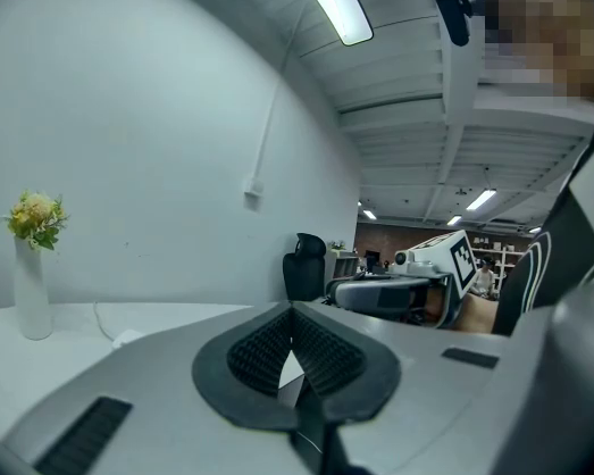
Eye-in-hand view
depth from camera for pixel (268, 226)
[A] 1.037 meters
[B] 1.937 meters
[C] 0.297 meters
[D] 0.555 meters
A

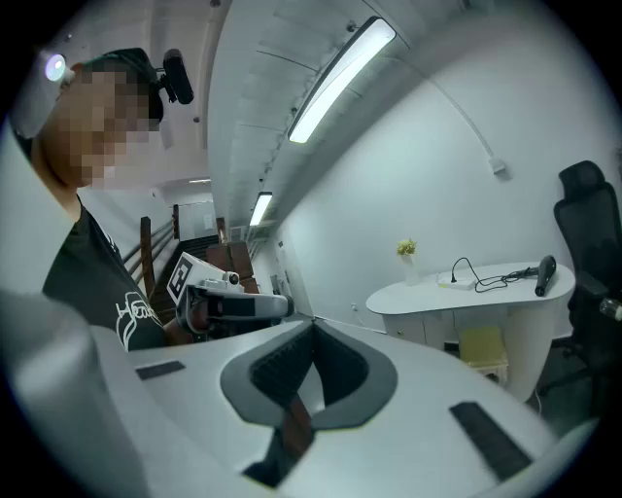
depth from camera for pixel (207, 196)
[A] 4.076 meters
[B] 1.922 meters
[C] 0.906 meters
A

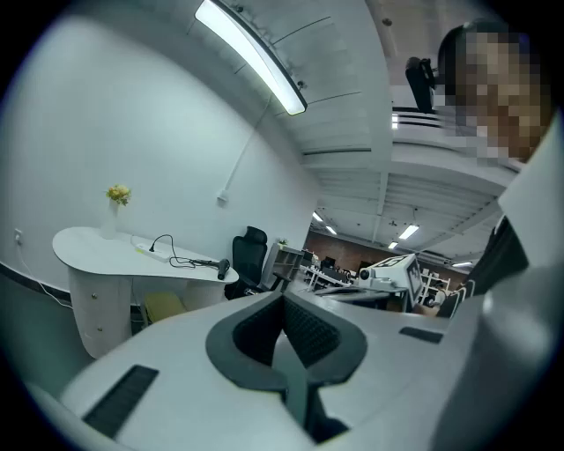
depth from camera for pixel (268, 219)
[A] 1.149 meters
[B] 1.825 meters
B

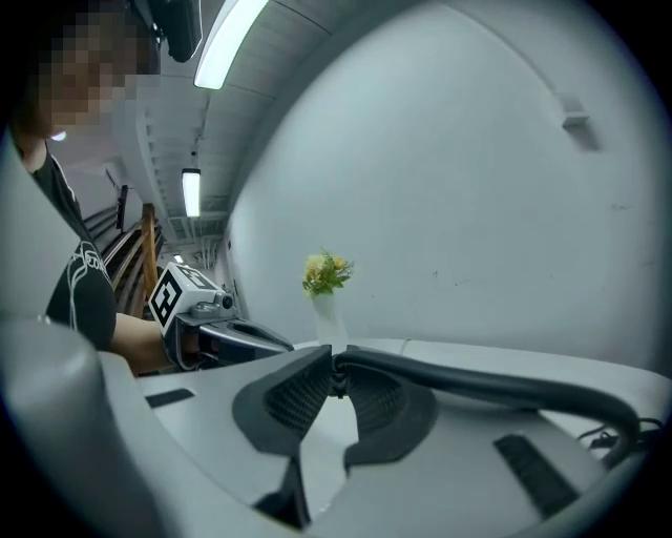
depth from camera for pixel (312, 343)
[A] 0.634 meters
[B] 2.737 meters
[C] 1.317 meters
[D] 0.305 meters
A

